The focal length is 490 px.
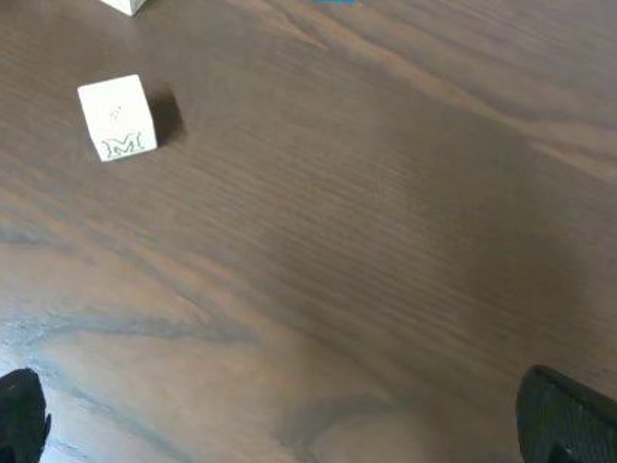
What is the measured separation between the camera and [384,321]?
0.260 meters

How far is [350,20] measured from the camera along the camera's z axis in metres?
0.313

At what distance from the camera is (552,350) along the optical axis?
27.6 cm

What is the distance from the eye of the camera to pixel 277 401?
0.778 ft

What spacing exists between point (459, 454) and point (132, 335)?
17.4 centimetres

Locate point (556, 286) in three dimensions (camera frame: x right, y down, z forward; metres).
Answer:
(0.142, 0.031, 0.289)

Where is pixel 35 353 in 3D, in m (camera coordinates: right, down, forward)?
(-0.129, 0.058, 0.219)

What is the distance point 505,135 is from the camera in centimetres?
31.2

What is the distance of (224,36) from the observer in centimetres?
28.9

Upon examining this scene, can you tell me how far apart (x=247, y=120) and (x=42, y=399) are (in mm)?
208

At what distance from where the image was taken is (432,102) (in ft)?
1.009

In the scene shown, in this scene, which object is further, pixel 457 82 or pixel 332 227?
pixel 457 82

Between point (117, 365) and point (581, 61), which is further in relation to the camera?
point (581, 61)

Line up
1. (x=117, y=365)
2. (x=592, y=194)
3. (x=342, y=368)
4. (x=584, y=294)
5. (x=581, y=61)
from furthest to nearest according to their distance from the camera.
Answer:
(x=581, y=61) > (x=592, y=194) > (x=584, y=294) > (x=342, y=368) > (x=117, y=365)

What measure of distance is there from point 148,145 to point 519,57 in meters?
0.250

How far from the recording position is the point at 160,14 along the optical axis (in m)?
0.284

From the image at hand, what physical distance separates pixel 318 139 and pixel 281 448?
0.167 metres

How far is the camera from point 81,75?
0.263m

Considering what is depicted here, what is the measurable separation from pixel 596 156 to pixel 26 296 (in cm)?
34.5

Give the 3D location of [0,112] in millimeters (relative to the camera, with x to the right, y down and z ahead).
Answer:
(-165, -64, 247)

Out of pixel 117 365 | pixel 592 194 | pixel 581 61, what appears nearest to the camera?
pixel 117 365

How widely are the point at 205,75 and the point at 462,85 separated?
0.534ft

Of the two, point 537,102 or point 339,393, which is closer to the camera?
point 339,393
